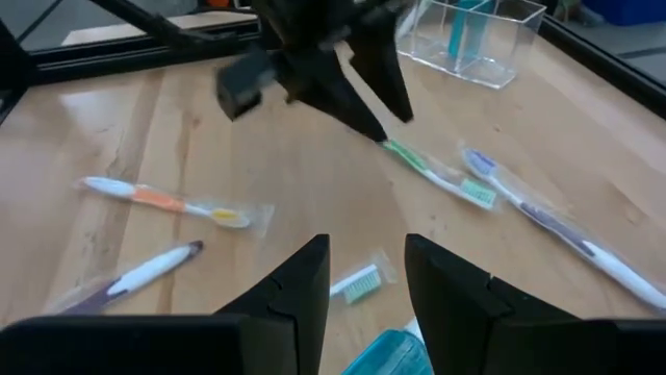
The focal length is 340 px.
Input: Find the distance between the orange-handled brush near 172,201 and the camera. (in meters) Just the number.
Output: 0.298
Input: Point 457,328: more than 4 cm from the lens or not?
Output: Yep
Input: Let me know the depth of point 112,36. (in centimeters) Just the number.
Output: 54.3
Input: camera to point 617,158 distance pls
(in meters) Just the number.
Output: 0.311
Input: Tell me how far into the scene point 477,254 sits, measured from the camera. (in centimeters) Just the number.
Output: 25.3
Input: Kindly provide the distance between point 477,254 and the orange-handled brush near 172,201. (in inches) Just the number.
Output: 10.2
